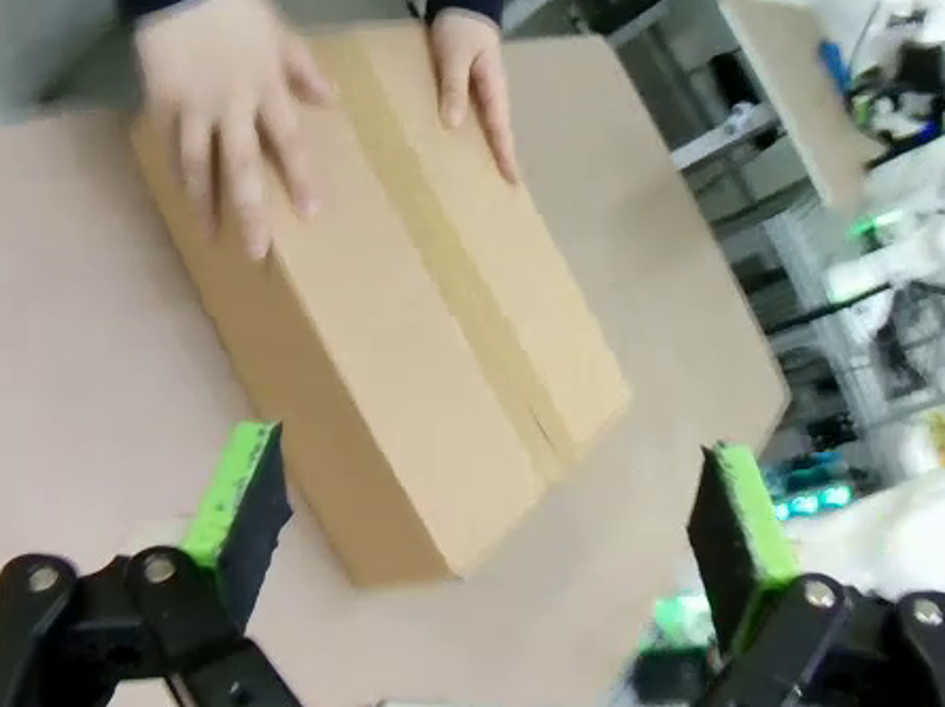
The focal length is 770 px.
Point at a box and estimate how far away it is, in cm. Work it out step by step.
Position in the image: (415, 328)
Opposite edges: (301, 127), (511, 530)
Span in pixels = √((511 - 301)² + (530 - 127)²) = 454 px
True span ≈ 28.9 cm
Depth = focal length × true span / span in pixels = 770 × 28.9 / 454 = 49.0 cm
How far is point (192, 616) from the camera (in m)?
0.09
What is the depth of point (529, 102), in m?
0.87
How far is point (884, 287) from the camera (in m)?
1.64
